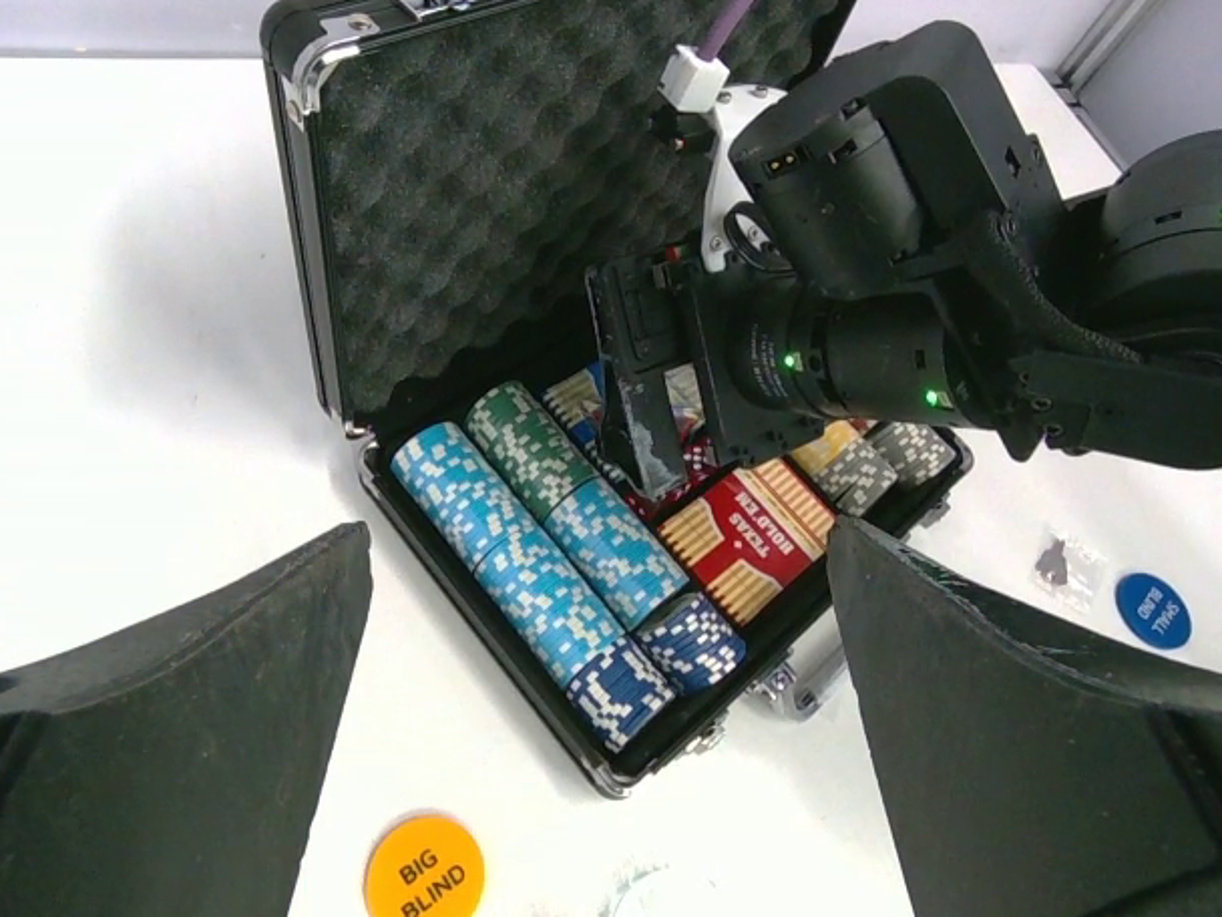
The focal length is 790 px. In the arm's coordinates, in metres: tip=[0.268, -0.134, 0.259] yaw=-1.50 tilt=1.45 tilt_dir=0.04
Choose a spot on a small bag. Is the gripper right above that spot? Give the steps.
Small bag: pixel (1052, 558)
Spot straight below the gripper: (483, 774)
Gap right in the image ~ 0.343 m
Gap up in the image ~ 0.137 m
Image right, in the arm's axes = (cos(yaw), sin(yaw)) = (cos(-1.50), sin(-1.50)) = (0.071, -0.997)
Image up, in the arm's axes = (-sin(yaw), cos(yaw)) = (0.997, 0.071)
Move = gap right * image right + gap up * image up = 0.343 * (0.071, -0.997) + 0.137 * (0.997, 0.071) = (0.161, -0.332) m
Goal = tip + move = (0.268, -0.134) + (0.161, -0.332) = (0.429, -0.466) m
Distance to move = sqrt(0.161**2 + (-0.332)**2) = 0.369 m
Lined up (within 0.02 m)? 0.369 >= 0.02, so no
